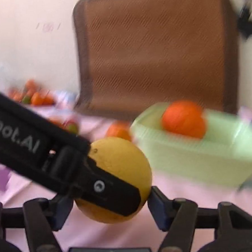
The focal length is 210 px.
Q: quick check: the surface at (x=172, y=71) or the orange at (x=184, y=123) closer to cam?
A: orange at (x=184, y=123)
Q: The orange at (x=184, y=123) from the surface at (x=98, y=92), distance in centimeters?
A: 27.4
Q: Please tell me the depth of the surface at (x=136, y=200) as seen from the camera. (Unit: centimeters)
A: 10.9
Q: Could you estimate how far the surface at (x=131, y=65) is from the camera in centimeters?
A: 46.7
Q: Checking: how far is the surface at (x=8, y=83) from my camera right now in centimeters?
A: 54.1
